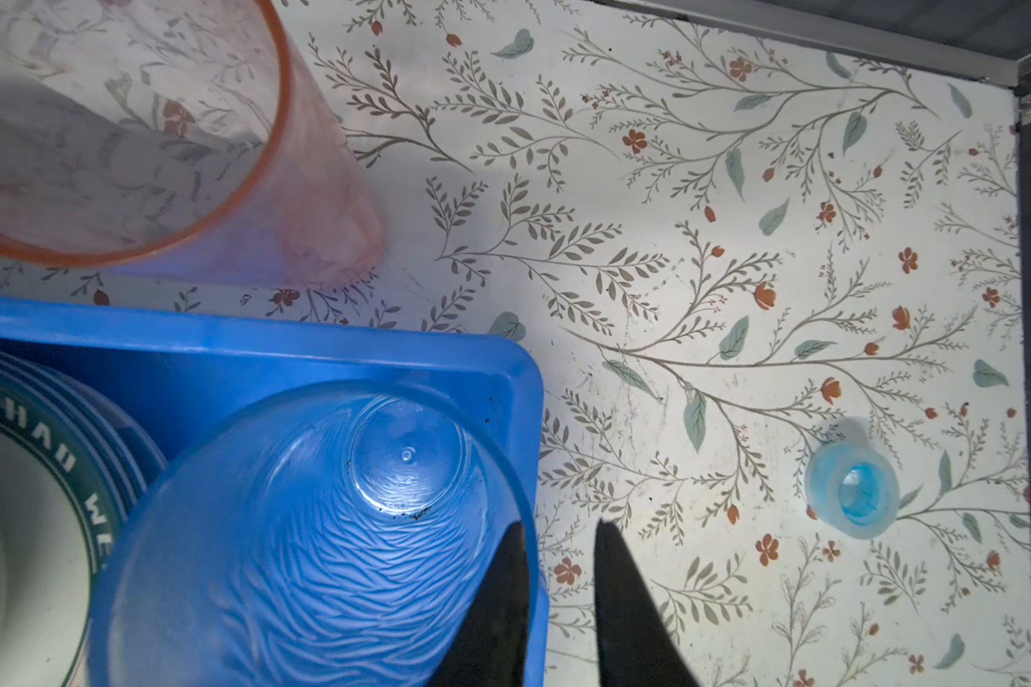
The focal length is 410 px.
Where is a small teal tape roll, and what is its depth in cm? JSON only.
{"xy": [853, 493], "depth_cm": 26.0}
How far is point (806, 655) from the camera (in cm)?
25.8
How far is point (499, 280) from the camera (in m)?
0.243
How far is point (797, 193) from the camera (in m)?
0.281
